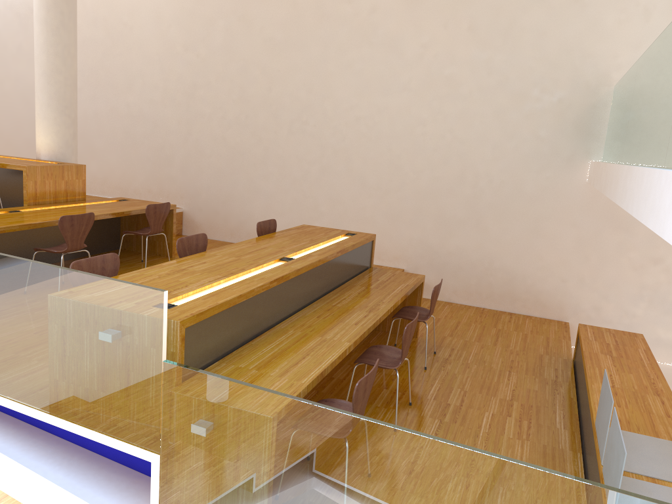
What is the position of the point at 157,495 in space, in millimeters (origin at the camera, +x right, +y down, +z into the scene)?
(-826, 1127, 2690)

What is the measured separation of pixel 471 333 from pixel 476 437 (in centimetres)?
215

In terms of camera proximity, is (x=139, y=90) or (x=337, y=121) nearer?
(x=337, y=121)

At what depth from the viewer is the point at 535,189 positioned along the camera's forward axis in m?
6.36

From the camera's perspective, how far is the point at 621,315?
20.5 ft

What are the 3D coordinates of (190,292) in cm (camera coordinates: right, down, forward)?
(-78, 22, 313)

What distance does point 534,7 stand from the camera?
6095 mm

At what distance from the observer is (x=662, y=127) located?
9.48ft

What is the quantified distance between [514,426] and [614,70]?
3.99m

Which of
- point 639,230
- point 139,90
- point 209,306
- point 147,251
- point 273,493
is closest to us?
point 273,493

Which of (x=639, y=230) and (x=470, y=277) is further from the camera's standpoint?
(x=470, y=277)

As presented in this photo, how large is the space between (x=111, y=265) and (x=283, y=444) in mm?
1738

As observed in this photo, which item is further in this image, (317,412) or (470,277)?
(470,277)

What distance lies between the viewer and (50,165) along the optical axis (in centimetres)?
577

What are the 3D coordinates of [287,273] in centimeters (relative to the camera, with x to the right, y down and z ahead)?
(-31, 14, 373)

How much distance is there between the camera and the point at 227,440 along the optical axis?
247 centimetres

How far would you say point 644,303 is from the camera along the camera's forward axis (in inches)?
243

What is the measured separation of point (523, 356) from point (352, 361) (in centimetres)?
161

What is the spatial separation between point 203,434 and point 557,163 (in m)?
5.06

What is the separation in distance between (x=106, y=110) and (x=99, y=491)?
255 inches

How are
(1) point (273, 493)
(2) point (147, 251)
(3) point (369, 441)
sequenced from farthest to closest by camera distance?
(2) point (147, 251), (1) point (273, 493), (3) point (369, 441)

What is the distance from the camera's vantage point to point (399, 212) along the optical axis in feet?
22.7

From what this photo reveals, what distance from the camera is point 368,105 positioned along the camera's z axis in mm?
6863
